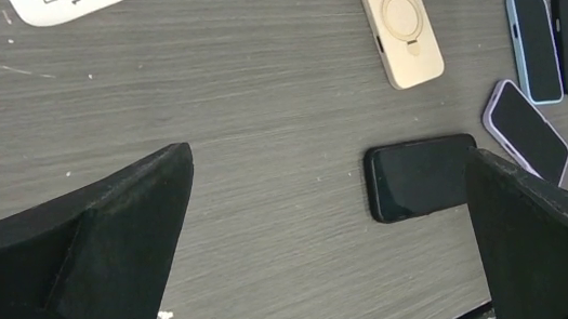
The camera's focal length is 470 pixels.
The side of the gripper that the phone seen at [412, 169] is on is the right.
Along where the gripper points, the separation between its tips and the phone seen at [412, 169] is 168 mm.
